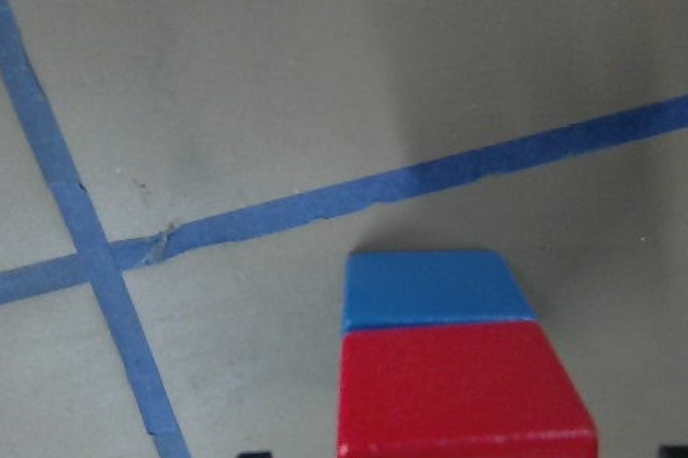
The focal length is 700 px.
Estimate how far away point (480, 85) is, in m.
0.206
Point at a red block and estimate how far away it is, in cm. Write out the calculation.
Location: (469, 445)
Edge pixels: (337, 451), (596, 451)
Size in pixels = 596 - 337 = 259 px
Physical size ≈ 4.8 cm
Distance = focal length × physical size / size in pixels = 700 × 4.8 / 259 = 13.0 cm
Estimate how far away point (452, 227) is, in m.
0.218
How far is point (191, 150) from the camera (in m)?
0.206
